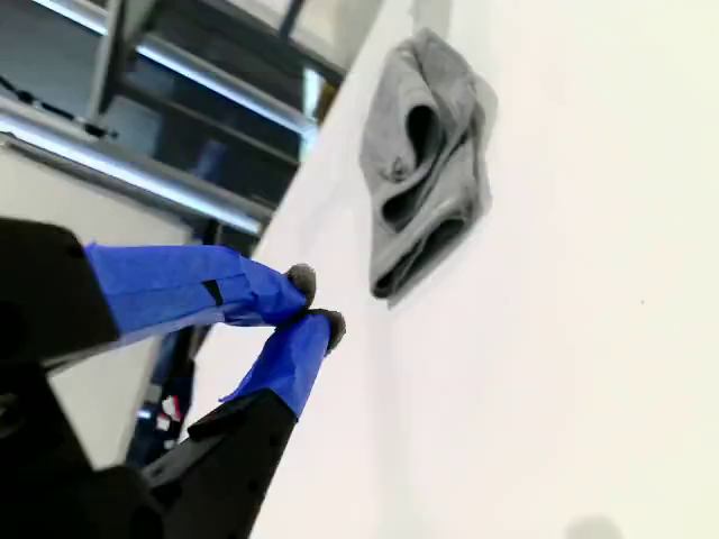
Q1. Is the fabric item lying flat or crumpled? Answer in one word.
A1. Crumpled

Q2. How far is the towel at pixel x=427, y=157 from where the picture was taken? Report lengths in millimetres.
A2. The towel at pixel x=427, y=157 appears at a camera distance of 344 millimetres.

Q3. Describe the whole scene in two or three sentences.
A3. A gripper with two fingers wrapped in blue material reaches in from the left over a white surface. A piece of grey fabric lies on the surface ahead of it. Blurry metal bars and other equipment can be seen in the background at the upper left.

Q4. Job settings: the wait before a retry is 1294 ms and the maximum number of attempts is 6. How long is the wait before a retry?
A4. 1294 ms

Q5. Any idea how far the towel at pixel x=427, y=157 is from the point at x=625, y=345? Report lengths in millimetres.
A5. Going straight from the towel at pixel x=427, y=157 to the point at x=625, y=345 covers 197 millimetres.

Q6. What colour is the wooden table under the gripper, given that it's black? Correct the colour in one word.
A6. White

